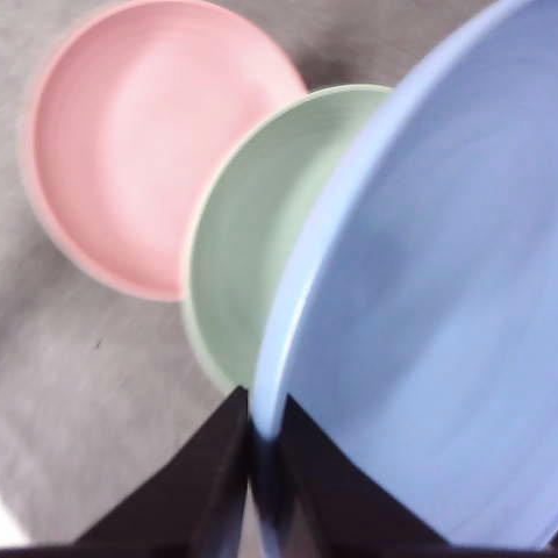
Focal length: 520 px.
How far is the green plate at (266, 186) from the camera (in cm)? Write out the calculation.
Physical span ≈ 15.1 cm
Edges: (197, 355), (323, 90)
Span in pixels = sqrt((323 - 197)^2 + (355 - 90)^2) = 293 px
Depth = focal length * physical span / span in pixels = 520 * 15.1 / 293 = 26.8 cm
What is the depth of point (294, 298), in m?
0.102
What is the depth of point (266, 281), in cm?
31.2
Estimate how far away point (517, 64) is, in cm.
14.9
